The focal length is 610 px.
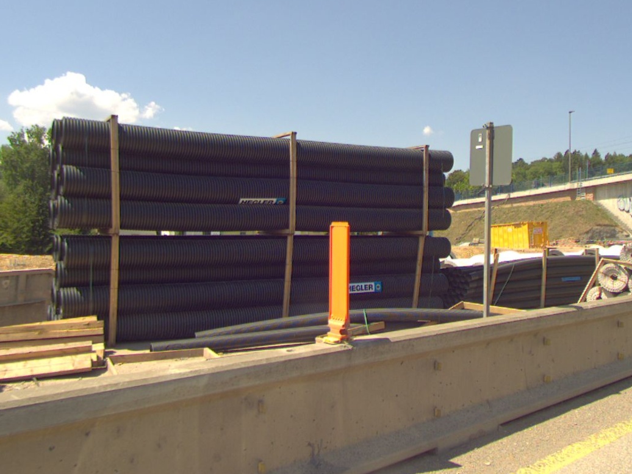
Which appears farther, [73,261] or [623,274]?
[623,274]

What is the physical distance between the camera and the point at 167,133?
24.9 feet

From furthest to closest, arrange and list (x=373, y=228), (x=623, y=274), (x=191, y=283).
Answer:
1. (x=623, y=274)
2. (x=373, y=228)
3. (x=191, y=283)

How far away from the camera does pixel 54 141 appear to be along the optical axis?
7325 millimetres

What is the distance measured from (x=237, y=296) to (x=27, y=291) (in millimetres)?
4560

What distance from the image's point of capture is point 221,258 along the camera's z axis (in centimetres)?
806

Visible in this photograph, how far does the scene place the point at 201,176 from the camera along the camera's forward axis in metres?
7.86

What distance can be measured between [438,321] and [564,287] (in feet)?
14.1

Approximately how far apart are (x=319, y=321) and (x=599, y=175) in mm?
66065

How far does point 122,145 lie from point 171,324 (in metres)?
2.28

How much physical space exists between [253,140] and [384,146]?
2.22 meters

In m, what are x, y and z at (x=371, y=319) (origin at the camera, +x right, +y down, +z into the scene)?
(0.76, 1.08, 8.30)

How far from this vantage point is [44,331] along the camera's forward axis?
6.50 meters

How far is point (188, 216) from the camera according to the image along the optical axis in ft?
25.2

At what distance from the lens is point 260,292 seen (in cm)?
839

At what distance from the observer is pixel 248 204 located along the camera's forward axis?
27.0 ft

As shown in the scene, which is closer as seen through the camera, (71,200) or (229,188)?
(71,200)

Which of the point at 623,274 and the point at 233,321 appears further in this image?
the point at 623,274

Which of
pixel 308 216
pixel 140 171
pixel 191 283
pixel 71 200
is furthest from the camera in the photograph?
pixel 308 216

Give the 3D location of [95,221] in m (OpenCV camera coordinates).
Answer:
(-2.63, -0.18, 7.14)

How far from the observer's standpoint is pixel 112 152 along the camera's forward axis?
7186 millimetres

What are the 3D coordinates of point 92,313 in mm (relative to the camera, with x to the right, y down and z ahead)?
(-2727, 891, 7323)

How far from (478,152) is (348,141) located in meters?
3.64
